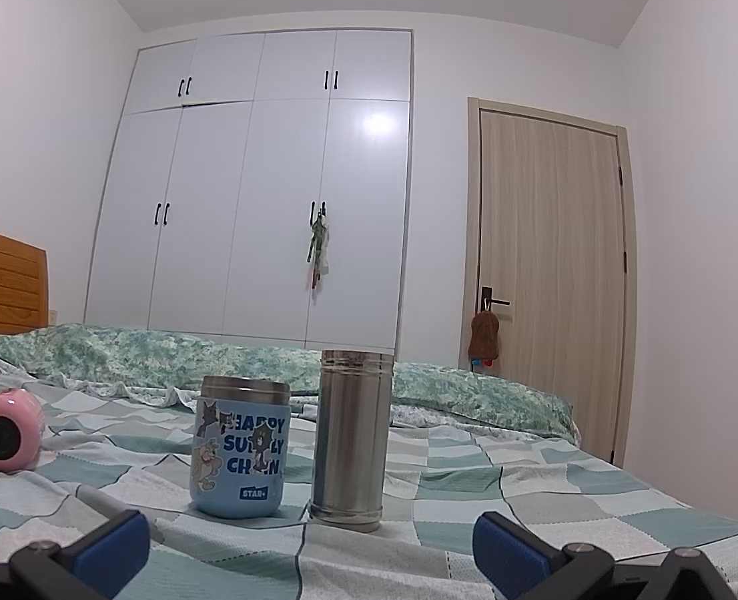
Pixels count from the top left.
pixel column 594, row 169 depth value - 2462 mm
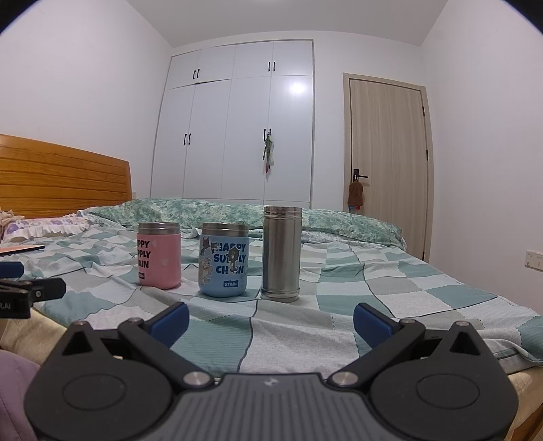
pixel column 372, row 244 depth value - 1060 mm
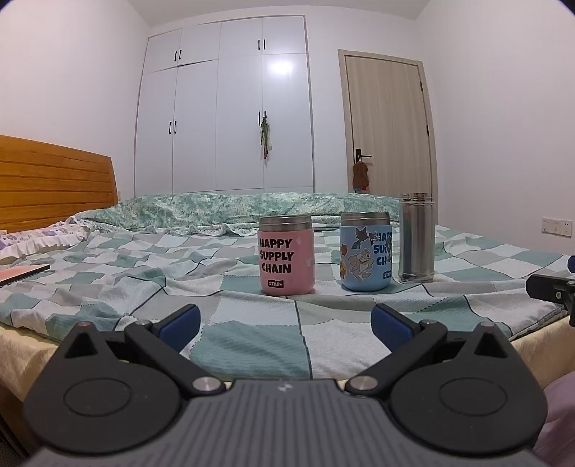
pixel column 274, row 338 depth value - 236 mm
